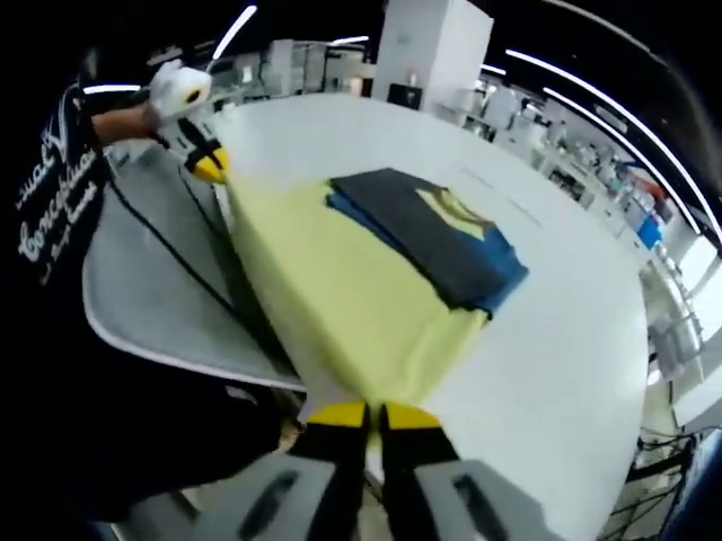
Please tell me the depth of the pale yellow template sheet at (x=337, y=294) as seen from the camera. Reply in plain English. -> 0.242 m or so.
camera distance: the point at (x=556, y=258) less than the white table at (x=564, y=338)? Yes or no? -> no
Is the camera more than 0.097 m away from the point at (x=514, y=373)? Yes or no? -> yes
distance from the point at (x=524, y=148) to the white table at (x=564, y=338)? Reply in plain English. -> approx 2.396 m
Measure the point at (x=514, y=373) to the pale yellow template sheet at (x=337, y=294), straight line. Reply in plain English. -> That's roughly 0.209 m.
